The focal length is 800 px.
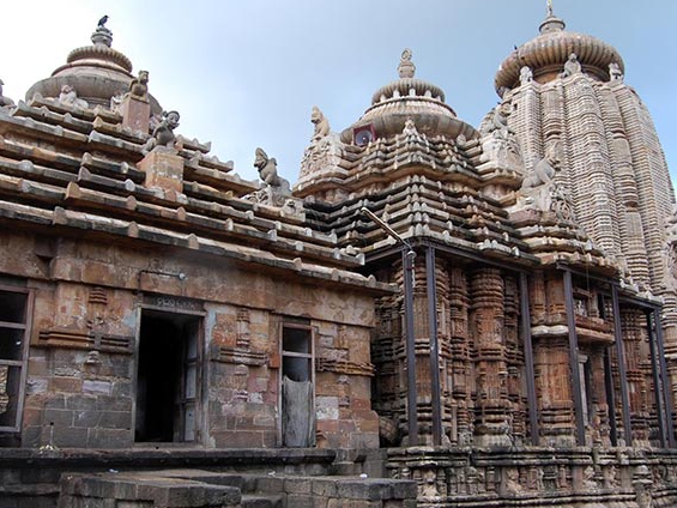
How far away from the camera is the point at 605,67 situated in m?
40.1

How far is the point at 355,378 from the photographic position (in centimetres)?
1417

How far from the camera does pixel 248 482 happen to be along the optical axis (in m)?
10.3

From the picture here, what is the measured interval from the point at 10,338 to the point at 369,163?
10.7 m

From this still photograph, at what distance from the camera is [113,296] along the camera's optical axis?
1132 cm

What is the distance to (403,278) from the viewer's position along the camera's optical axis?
662 inches

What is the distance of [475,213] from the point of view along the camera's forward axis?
61.7 ft

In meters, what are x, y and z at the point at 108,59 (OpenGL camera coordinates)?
(-5.16, 4.37, -17.92)

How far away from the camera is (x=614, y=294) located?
2032cm

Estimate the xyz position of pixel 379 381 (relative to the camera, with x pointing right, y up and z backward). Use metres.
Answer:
(0.87, -2.74, -17.28)

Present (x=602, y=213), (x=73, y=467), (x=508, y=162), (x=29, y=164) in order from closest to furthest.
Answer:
(x=73, y=467), (x=29, y=164), (x=508, y=162), (x=602, y=213)

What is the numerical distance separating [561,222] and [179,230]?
10.3 m

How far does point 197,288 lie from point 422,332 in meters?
5.91

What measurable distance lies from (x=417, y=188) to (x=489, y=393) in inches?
191

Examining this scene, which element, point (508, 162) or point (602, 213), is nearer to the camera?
point (508, 162)

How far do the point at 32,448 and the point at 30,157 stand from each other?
4878 mm

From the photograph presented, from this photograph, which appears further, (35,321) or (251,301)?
(251,301)

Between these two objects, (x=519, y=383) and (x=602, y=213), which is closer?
(x=519, y=383)

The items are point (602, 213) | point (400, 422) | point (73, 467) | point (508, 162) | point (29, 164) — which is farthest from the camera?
point (602, 213)

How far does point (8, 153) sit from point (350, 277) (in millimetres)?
5972

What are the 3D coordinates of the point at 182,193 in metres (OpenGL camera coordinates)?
(-2.65, 1.03, -13.64)

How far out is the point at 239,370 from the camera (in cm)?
1242

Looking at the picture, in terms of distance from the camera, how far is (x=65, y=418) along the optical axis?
10412 millimetres
